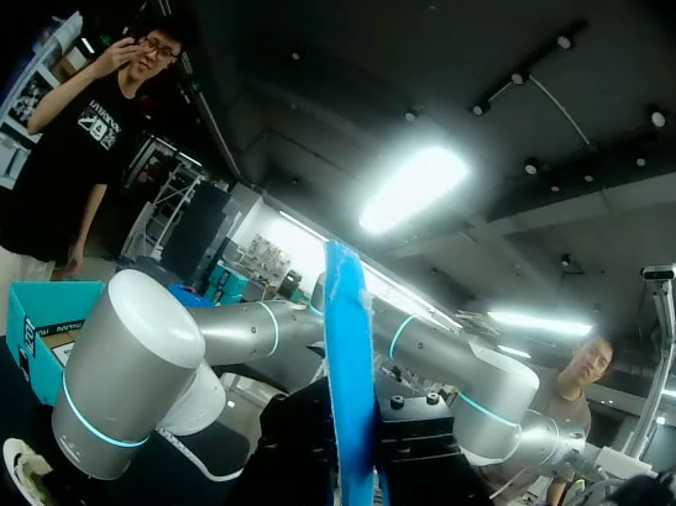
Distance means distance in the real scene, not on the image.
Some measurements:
Question: what is distance between the point at (x=493, y=90) and the point at (x=518, y=147)
Reply in plain English.
Answer: The distance separating the point at (x=493, y=90) and the point at (x=518, y=147) is roughly 0.5 metres.

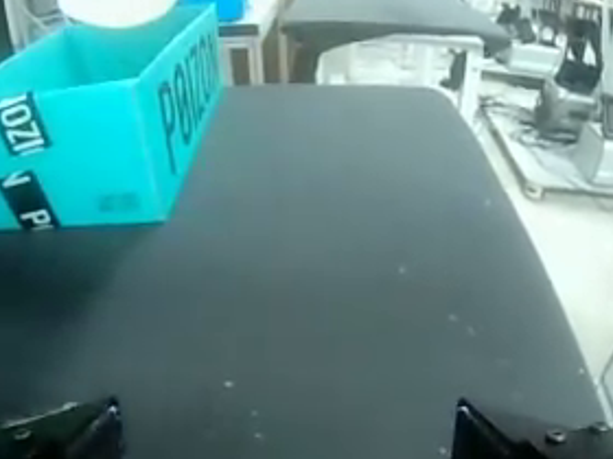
Question: what is distance between the point at (x=467, y=348) and the shoebox located at (x=86, y=130)
Reply in plain English.
Answer: The distance separating the point at (x=467, y=348) and the shoebox located at (x=86, y=130) is roughly 0.4 metres.

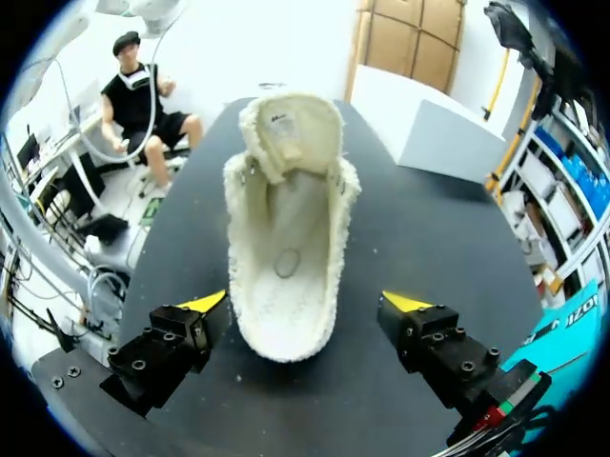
Question: what is distance between the point at (x=228, y=69) and the sneaker located at (x=286, y=238)
Reply in plain English.
Answer: The distance separating the point at (x=228, y=69) and the sneaker located at (x=286, y=238) is roughly 1.5 metres.

